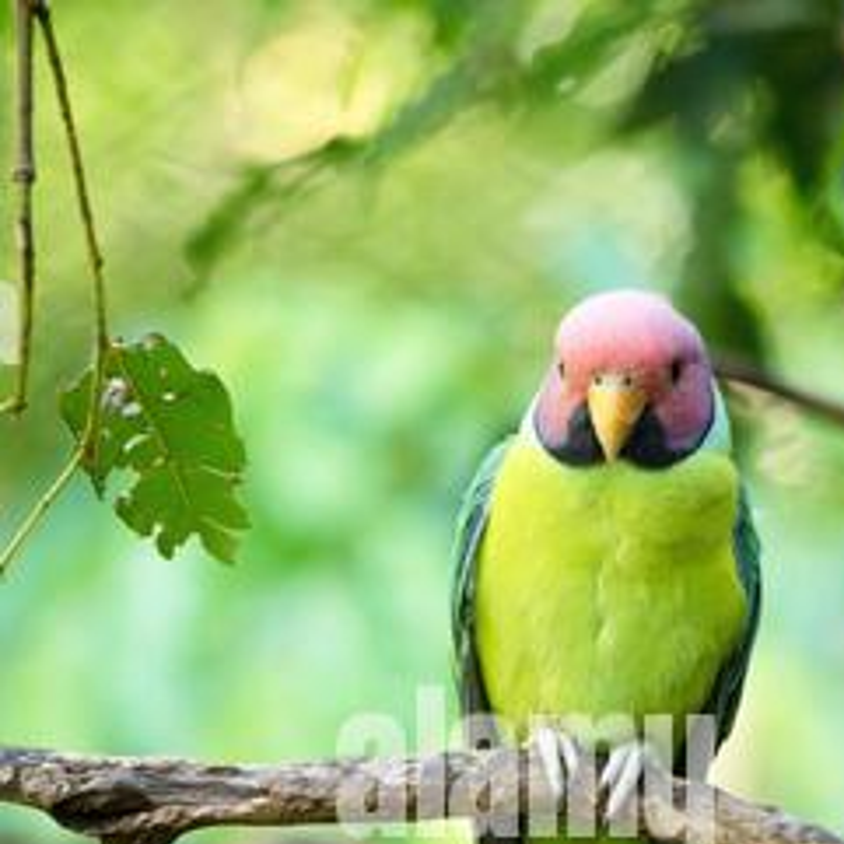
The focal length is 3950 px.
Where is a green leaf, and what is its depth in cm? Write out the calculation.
Position in the image: (166, 446)
Edges: (113, 344), (229, 562)
Apparent size = sqrt((229 - 113)^2 + (562 - 344)^2) = 247 px
Real size ≈ 6.5 cm
Distance = focal length * real size / apparent size = 3950 * 6.5 / 247 = 103.9 cm
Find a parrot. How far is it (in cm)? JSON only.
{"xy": [590, 649], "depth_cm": 118.1}
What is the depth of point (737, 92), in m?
1.360
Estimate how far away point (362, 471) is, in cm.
166.3
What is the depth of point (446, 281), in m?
1.605
